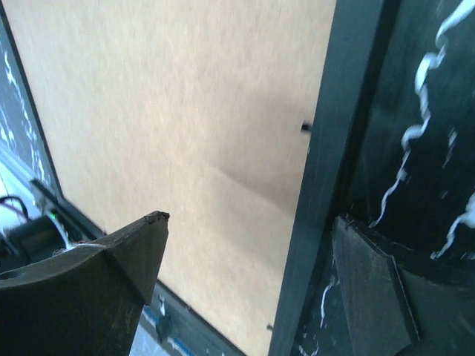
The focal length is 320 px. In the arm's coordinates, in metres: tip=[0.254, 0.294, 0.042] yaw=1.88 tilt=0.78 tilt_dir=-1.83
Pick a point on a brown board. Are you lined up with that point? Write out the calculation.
Brown board: pixel (174, 81)
Where the gripper would land if lowered vertically: (281, 196)
Error right in the image ≈ -0.074 m
Error up in the image ≈ 0.051 m
Image right, in the arm's axes = (cos(yaw), sin(yaw)) = (cos(1.88), sin(1.88)) = (-0.304, 0.953)
Image up, in the arm's axes = (-sin(yaw), cos(yaw)) = (-0.953, -0.304)
Move = error right × image right + error up × image up = -0.074 × (-0.304, 0.953) + 0.051 × (-0.953, -0.304) = (-0.026, -0.086) m
Target = tip + move = (0.254, 0.294) + (-0.026, -0.086) = (0.228, 0.208) m
Length of the move = √((-0.026)² + (-0.086)²) = 0.090 m
Lined up (within 0.02 m)? 0.090 ≥ 0.02, so no
